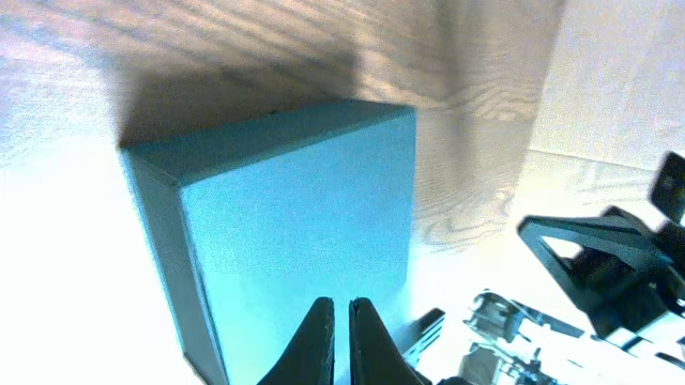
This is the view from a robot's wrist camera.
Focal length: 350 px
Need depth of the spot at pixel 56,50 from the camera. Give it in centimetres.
About 17.5 centimetres

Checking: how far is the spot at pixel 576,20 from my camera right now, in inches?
About 31.1 inches

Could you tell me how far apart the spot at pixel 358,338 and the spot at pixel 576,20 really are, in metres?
About 0.990 metres

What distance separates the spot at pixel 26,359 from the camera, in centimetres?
About 20.3 centimetres

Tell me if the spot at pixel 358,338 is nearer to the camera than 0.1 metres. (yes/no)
Yes

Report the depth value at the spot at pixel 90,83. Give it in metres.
About 0.189 metres

